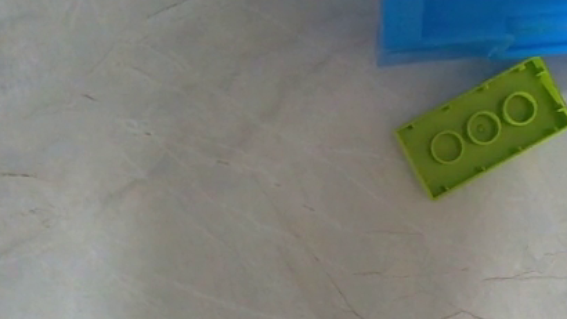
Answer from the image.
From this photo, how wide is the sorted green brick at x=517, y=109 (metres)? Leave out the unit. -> 0.031
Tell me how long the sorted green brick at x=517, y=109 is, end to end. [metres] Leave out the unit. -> 0.064
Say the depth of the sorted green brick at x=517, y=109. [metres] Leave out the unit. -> 0.214
